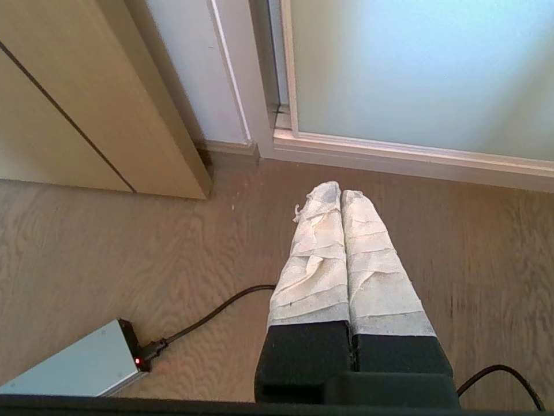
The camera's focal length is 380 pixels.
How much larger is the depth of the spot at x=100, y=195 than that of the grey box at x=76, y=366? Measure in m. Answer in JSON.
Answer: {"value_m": 0.190}
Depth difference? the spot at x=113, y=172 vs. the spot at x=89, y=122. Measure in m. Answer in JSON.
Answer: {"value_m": 0.146}
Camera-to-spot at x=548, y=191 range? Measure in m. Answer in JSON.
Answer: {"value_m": 0.752}
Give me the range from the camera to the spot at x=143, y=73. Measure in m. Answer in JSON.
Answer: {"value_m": 0.478}
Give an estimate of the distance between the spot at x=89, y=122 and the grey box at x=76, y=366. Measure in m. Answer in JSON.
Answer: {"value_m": 0.397}
